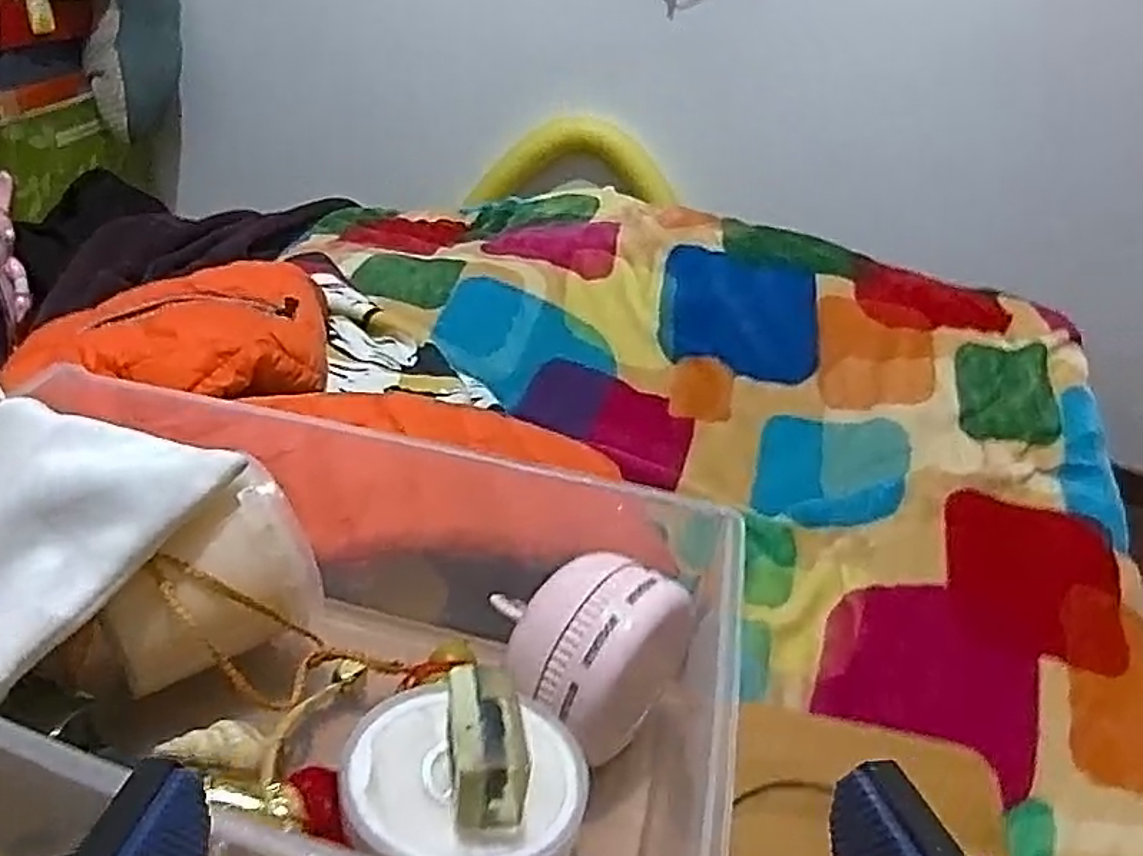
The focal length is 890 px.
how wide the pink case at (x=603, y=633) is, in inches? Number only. 1.9
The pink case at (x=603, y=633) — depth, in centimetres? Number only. 23.5
